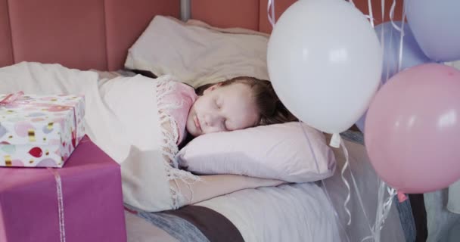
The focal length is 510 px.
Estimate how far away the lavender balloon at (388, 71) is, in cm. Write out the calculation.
Opposite edges: (424, 54), (355, 125)
Actual span ~ 20.7 cm
Span in the image = sqrt((424 - 355)**2 + (125 - 54)**2) = 99 px
Distance from the camera = focal length * actual span / span in the image = 510 * 20.7 / 99 = 106.6 cm
